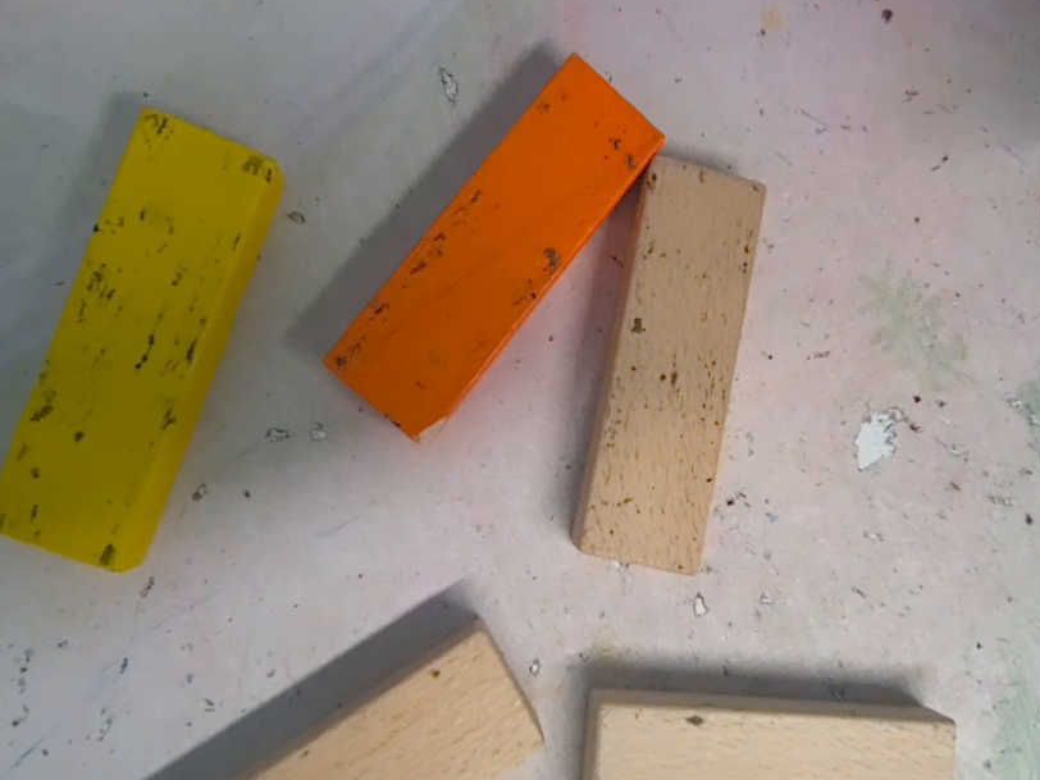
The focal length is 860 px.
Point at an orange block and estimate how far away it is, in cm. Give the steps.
Location: (520, 224)
Opposite edges: (371, 405), (622, 99)
Size in the image = sqrt((622 - 371)**2 + (405 - 99)**2) = 396 px
True size ~ 8.6 cm
Depth = focal length * true size / size in the image = 860 * 8.6 / 396 = 18.7 cm
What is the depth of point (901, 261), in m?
0.224
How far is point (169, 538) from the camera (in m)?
0.194
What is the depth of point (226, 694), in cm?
19.5
